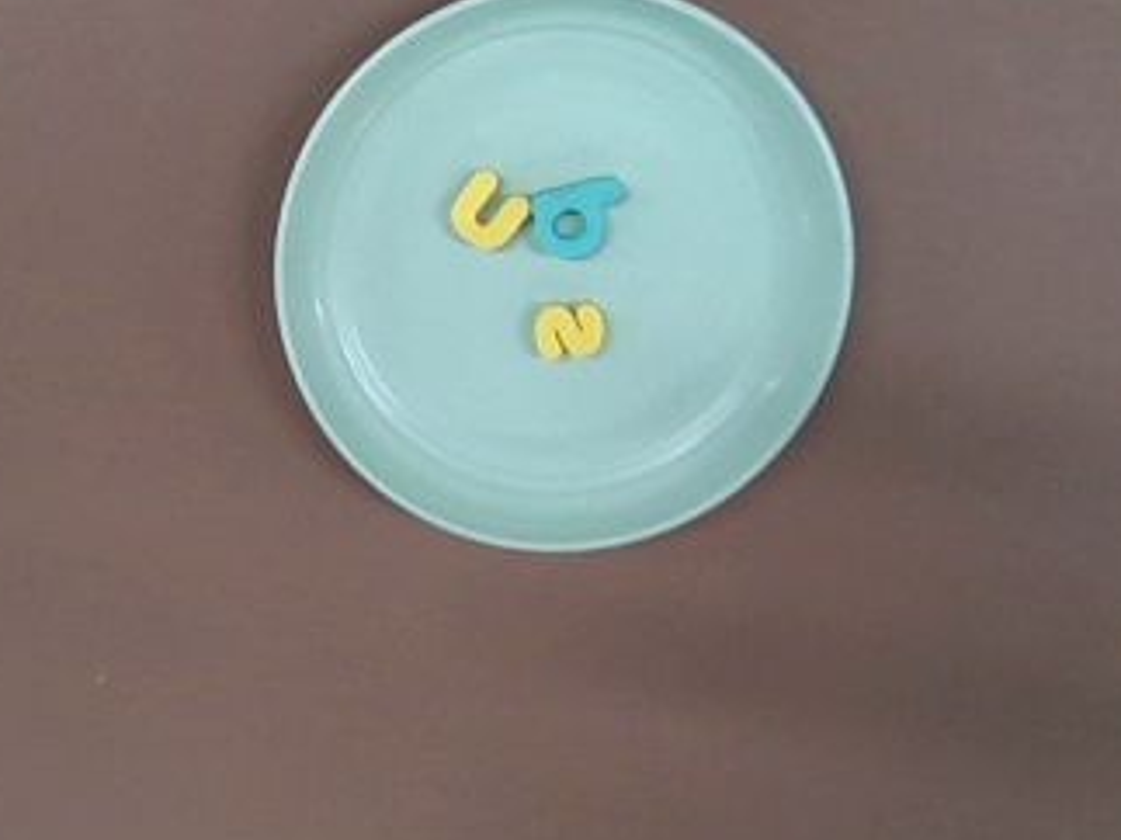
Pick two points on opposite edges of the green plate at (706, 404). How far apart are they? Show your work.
Real span ≈ 20.0 cm
Edge pixels: (272, 265), (855, 265)
Span in the image = 855 - 272 = 583 px
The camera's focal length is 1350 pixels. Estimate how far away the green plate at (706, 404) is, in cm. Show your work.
Depth = focal length * real span / span in the image = 1350 * 20.0 / 583 = 46.3 cm
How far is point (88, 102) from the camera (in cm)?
47.9
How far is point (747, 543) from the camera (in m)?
0.52
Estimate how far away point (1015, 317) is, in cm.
48.0
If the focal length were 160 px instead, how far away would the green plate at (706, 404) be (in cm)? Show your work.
Depth = focal length * real span / span in the image = 160 * 20.0 / 583 = 5.5 cm
